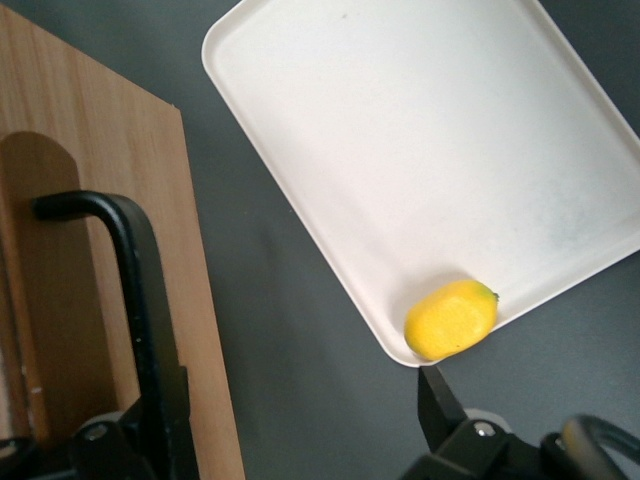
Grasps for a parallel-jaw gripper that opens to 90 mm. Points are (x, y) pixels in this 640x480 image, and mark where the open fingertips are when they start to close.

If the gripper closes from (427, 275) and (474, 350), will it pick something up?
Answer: Yes

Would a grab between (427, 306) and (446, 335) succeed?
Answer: No

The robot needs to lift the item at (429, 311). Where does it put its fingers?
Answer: [[416, 284], [479, 346]]

